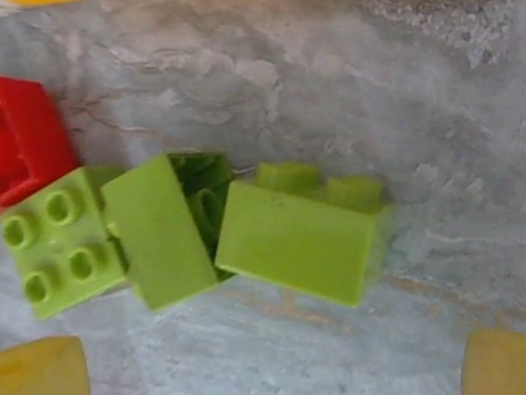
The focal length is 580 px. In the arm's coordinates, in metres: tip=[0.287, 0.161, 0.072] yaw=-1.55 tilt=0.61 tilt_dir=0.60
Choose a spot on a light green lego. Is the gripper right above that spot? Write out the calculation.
Light green lego: at (166, 203)
Going straight down, the gripper lands at: (355, 292)
Gap right in the picture ≈ -0.033 m
Gap up in the picture ≈ 0.025 m
Picture right, in the arm's axes = (cos(yaw), sin(yaw)) = (cos(-1.55), sin(-1.55)) = (0.021, -1.000)
Picture up, in the arm's axes = (-sin(yaw), cos(yaw)) = (1.000, 0.021)
Move = gap right × picture right + gap up × picture up = -0.033 × (0.021, -1.000) + 0.025 × (1.000, 0.021) = (0.024, 0.034) m
Goal = tip + move = (0.287, 0.161) + (0.024, 0.034) = (0.311, 0.195) m
Distance to move = √(0.024² + 0.034²) = 0.042 m
Lined up (within 0.02 m)? 0.042 ≥ 0.02, so no
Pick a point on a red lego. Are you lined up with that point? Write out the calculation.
Red lego: at (0, 146)
Going straight down, the gripper lands at: (355, 292)
Gap right in the picture ≈ -0.090 m
Gap up in the picture ≈ 0.039 m
Picture right, in the arm's axes = (cos(yaw), sin(yaw)) = (cos(-1.55), sin(-1.55)) = (0.021, -1.000)
Picture up, in the arm's axes = (-sin(yaw), cos(yaw)) = (1.000, 0.021)
Move = gap right × picture right + gap up × picture up = -0.090 × (0.021, -1.000) + 0.039 × (1.000, 0.021) = (0.037, 0.091) m
Goal = tip + move = (0.287, 0.161) + (0.037, 0.091) = (0.324, 0.252) m
Distance to move = √(0.037² + 0.091²) = 0.098 m
Lined up (within 0.02 m)? 0.098 ≥ 0.02, so no
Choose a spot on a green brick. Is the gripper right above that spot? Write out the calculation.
Green brick: at (66, 255)
Going straight down, the gripper lands at: (355, 292)
Gap right in the picture ≈ -0.072 m
Gap up in the picture ≈ 0.009 m
Picture right, in the arm's axes = (cos(yaw), sin(yaw)) = (cos(-1.55), sin(-1.55)) = (0.021, -1.000)
Picture up, in the arm's axes = (-sin(yaw), cos(yaw)) = (1.000, 0.021)
Move = gap right × picture right + gap up × picture up = -0.072 × (0.021, -1.000) + 0.009 × (1.000, 0.021) = (0.007, 0.072) m
Goal = tip + move = (0.287, 0.161) + (0.007, 0.072) = (0.294, 0.233) m
Distance to move = √(0.007² + 0.072²) = 0.072 m
Lined up (within 0.02 m)? 0.072 ≥ 0.02, so no
